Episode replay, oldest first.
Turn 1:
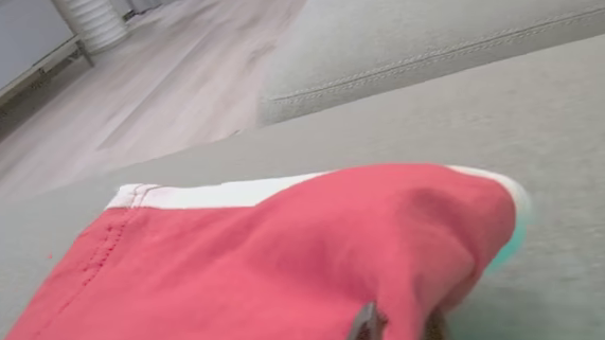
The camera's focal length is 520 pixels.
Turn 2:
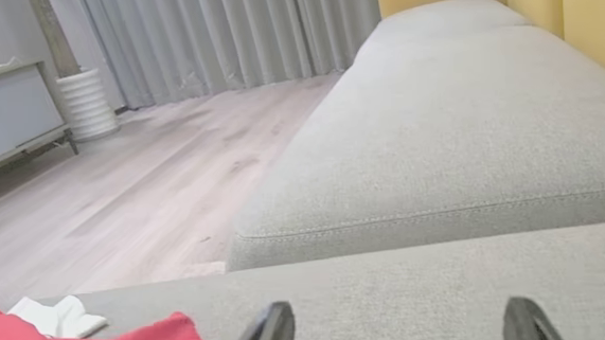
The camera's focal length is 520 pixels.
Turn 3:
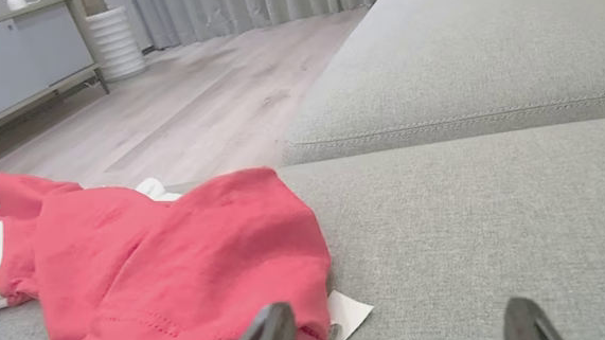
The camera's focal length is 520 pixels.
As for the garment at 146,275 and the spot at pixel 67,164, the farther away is the spot at pixel 67,164.
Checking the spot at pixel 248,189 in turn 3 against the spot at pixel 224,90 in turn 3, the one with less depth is the spot at pixel 248,189 in turn 3.
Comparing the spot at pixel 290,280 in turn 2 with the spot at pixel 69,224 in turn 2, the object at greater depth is the spot at pixel 69,224 in turn 2.
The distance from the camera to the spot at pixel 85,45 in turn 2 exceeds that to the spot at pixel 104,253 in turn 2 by 90.5 inches.
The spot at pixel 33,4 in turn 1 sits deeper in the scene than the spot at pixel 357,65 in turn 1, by 91.3 inches.
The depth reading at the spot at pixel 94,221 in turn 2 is 76.1 inches.
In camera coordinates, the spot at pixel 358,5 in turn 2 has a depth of 140.8 inches.
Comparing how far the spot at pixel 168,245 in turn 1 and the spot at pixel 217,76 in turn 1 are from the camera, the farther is the spot at pixel 217,76 in turn 1.
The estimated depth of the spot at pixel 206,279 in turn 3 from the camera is 8.5 inches.
